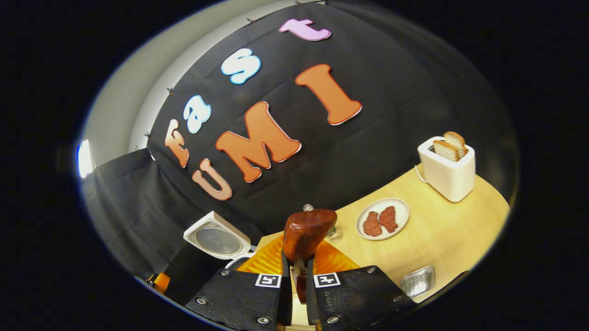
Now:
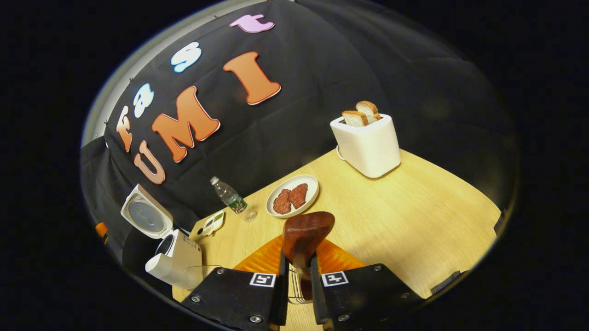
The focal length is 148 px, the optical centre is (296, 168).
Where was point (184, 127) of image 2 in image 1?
[258, 147]
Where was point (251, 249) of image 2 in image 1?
hidden
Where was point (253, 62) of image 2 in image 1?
[327, 75]
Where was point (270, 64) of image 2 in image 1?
[345, 79]
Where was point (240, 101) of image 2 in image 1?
[319, 120]
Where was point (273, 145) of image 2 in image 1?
[356, 166]
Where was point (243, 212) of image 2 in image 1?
[333, 236]
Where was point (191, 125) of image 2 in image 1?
[267, 145]
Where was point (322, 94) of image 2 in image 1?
[399, 113]
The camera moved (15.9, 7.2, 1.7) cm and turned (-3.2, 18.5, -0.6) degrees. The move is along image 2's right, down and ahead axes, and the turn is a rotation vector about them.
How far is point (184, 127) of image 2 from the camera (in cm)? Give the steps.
Match in image 1: (258, 147)
Lens distortion: too large to triangulate
Depth: about 53.0 cm
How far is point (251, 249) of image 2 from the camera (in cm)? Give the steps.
Match in image 1: hidden, so can't triangulate
Depth: about 35.9 cm
